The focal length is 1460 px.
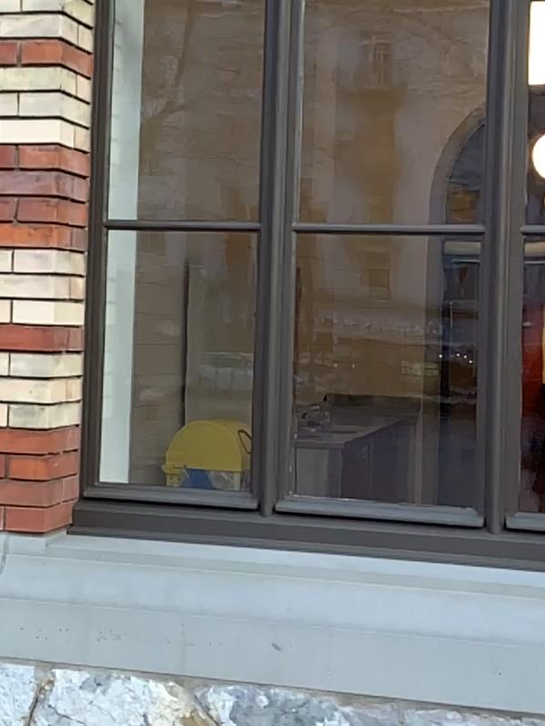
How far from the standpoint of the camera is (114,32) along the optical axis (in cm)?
439

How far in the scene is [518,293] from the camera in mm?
3857

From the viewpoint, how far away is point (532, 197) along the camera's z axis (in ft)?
12.7

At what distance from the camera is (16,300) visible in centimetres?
389

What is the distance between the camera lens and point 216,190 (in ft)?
14.6

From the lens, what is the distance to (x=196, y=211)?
4.43 meters

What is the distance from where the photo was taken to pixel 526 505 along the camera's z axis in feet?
12.7

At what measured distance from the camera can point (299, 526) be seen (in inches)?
153

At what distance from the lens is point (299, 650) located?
3648mm
